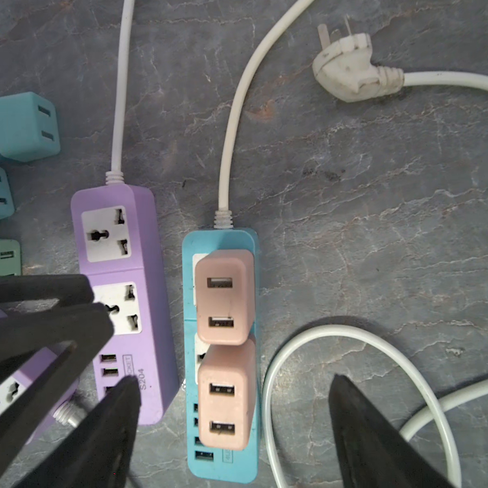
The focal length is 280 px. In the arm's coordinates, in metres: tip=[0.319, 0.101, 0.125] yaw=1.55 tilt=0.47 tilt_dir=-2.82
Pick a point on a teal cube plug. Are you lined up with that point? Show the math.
Teal cube plug: pixel (19, 117)
Spot straight below the gripper: (243, 345)
Error right in the image ≈ -0.173 m
Error up in the image ≈ 0.129 m
Image right, in the arm's axes = (cos(yaw), sin(yaw)) = (cos(1.55), sin(1.55)) = (0.021, 1.000)
Image up, in the arm's axes = (-sin(yaw), cos(yaw)) = (-1.000, 0.021)
Move = error right · image right + error up · image up = -0.173 · (0.021, 1.000) + 0.129 · (-1.000, 0.021) = (-0.133, -0.170) m
Target = tip + move = (0.319, 0.101) + (-0.133, -0.170) = (0.186, -0.069) m
Distance to move = √((-0.133)² + (-0.170)²) = 0.216 m
Lined up (within 0.02 m)? 0.216 ≥ 0.02, so no
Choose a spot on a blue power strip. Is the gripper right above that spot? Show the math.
Blue power strip: pixel (222, 465)
Spot straight below the gripper: (243, 345)
Error right in the image ≈ -0.021 m
Error up in the image ≈ -0.096 m
Image right, in the arm's axes = (cos(yaw), sin(yaw)) = (cos(1.55), sin(1.55)) = (0.021, 1.000)
Image up, in the arm's axes = (-sin(yaw), cos(yaw)) = (-1.000, 0.021)
Move = error right · image right + error up · image up = -0.021 · (0.021, 1.000) + (-0.096) · (-1.000, 0.021) = (0.096, -0.023) m
Target = tip + move = (0.319, 0.101) + (0.096, -0.023) = (0.415, 0.078) m
Distance to move = √(0.096² + (-0.023)²) = 0.099 m
Lined up (within 0.02 m)? 0.099 ≥ 0.02, so no
